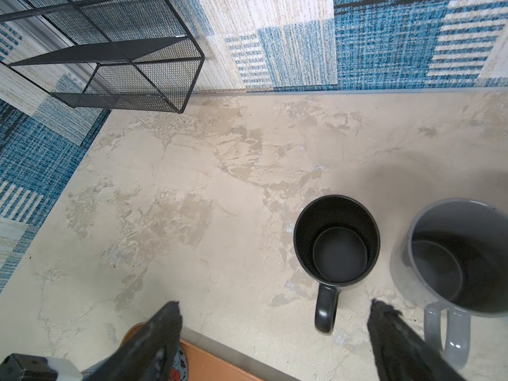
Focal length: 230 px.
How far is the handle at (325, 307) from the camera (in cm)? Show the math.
Actual size ≈ 4.2 cm
Edge pixels: (322, 332), (329, 285)
Size in pixels = √((329 − 322)² + (332 − 285)²) = 48 px
Depth = focal length × actual size ÷ size in pixels = 230 × 4.2 ÷ 48 = 20.1 cm
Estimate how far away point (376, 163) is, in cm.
33.4
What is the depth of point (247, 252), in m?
0.338
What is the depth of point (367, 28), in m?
0.334
